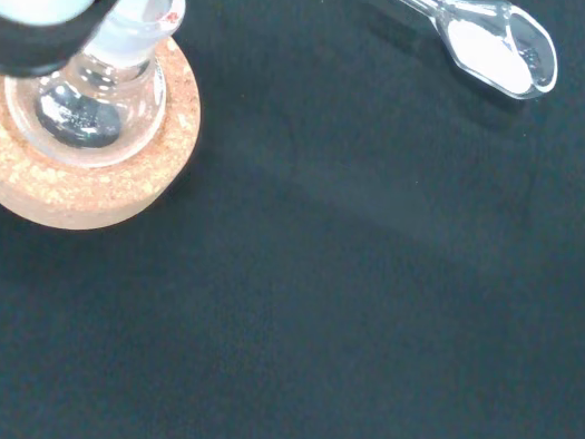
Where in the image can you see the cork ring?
(74, 178)

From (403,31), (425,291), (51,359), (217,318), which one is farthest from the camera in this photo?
(403,31)

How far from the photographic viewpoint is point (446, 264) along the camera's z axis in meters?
0.303

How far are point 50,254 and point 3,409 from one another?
5.3cm

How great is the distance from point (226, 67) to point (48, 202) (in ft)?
0.332

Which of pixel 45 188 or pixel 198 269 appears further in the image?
pixel 198 269

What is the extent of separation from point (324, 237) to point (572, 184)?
0.142m

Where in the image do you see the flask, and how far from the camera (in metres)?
[90,113], 0.214 metres

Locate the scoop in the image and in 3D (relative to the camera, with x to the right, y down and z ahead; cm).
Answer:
(475, 29), at (8.6, -9.0, 32.4)

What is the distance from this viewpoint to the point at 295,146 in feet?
0.936

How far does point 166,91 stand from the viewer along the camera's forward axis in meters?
0.235

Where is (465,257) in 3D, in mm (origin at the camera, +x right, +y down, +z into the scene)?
(78, 17, 308)

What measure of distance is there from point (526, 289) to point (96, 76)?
21.7 centimetres

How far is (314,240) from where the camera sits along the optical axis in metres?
0.279

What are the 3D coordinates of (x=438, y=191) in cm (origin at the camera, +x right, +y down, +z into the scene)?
(6.6, -1.3, 31.0)

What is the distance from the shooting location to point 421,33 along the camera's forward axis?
0.325 m

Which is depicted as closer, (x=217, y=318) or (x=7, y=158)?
(x=7, y=158)

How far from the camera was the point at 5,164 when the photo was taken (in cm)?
20.9

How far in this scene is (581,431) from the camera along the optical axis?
313 millimetres

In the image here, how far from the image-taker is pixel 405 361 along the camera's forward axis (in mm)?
284
